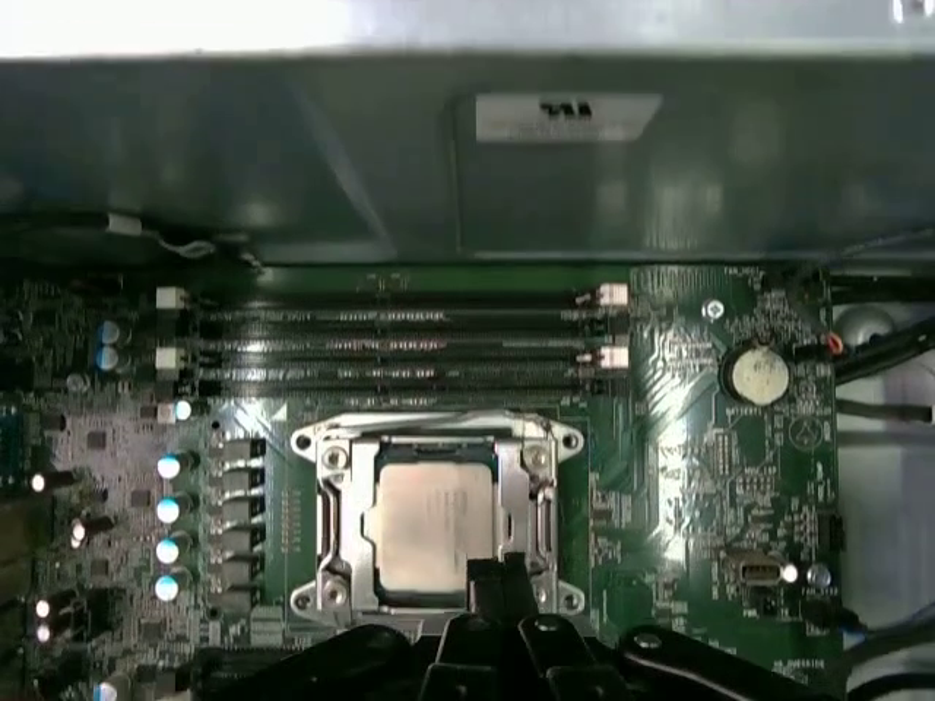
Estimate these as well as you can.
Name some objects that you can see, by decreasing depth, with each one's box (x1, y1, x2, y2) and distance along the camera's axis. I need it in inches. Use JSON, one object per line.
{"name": "black cable", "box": [836, 399, 932, 424], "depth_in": 8.7}
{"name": "black cable", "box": [834, 318, 935, 386], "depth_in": 8.4}
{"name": "cylindrical capacitor", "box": [66, 372, 91, 394], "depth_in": 8.0}
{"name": "cylindrical capacitor", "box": [806, 562, 833, 589], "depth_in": 7.9}
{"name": "cylindrical capacitor", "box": [96, 320, 130, 346], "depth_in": 7.8}
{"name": "cylindrical capacitor", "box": [95, 346, 131, 372], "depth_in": 7.8}
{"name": "cylindrical capacitor", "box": [156, 451, 197, 480], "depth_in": 7.7}
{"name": "silver CPU processor", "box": [289, 410, 586, 632], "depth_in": 7.7}
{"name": "cylindrical capacitor", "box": [156, 492, 193, 524], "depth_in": 7.7}
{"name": "cylindrical capacitor", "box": [156, 532, 193, 565], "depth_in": 7.7}
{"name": "cylindrical capacitor", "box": [29, 470, 77, 494], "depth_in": 7.7}
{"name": "cylindrical capacitor", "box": [153, 567, 191, 602], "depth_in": 7.7}
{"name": "cylindrical capacitor", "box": [35, 609, 76, 644], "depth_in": 7.6}
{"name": "cylindrical capacitor", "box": [70, 516, 114, 548], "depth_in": 7.6}
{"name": "cylindrical capacitor", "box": [34, 589, 77, 619], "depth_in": 7.5}
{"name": "black cable", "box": [831, 619, 935, 679], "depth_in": 7.0}

